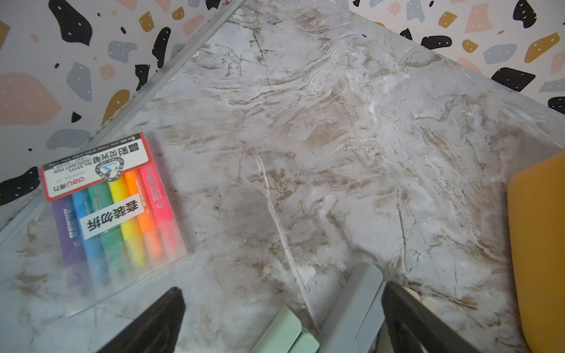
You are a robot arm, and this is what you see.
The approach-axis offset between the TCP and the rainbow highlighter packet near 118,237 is 0.077 metres.
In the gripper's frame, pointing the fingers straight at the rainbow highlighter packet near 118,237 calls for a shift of 0.145 metres left and 0.033 metres down.
